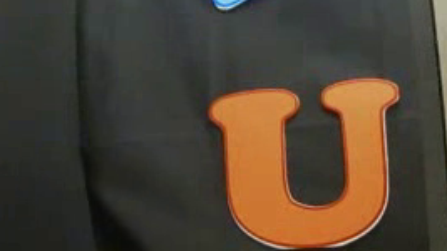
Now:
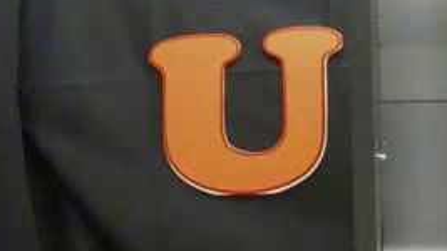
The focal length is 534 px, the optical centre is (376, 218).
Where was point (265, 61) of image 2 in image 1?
[324, 115]
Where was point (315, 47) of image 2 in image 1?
[373, 100]
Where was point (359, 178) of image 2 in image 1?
[433, 227]
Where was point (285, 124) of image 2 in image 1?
[347, 178]
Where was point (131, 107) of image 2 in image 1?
[193, 163]
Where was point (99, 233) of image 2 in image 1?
out of view
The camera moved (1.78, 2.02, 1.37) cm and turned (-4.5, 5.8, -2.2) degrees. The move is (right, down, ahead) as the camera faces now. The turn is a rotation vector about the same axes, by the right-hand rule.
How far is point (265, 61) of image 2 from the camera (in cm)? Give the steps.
Match in image 1: (324, 115)
Lens distortion: too large to triangulate
Depth by eye ≈ 78.3 cm
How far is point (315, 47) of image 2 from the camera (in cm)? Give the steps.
Match in image 1: (373, 100)
Lens distortion: too large to triangulate
Depth by eye ≈ 77.8 cm
